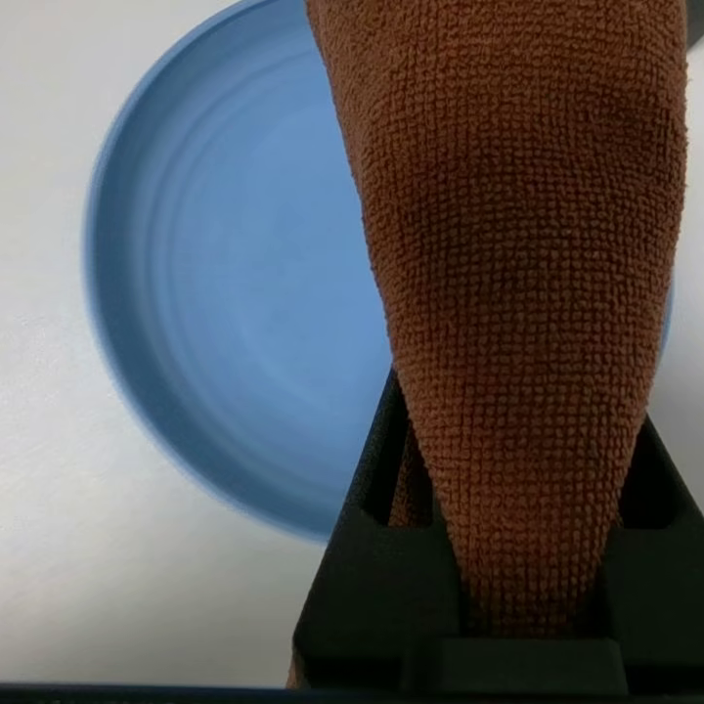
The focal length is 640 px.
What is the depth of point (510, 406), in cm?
6.9
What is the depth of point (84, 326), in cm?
21.9
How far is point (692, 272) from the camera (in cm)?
28.1
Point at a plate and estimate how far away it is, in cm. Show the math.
Pixel: (222, 293)
Endpoints: (178, 41), (282, 527)
Size in the image = √((282 − 178)² + (527 − 41)²) = 497 px
Physical size ≈ 16.2 cm
Depth = focal length × physical size / size in the image = 640 × 16.2 / 497 = 20.9 cm
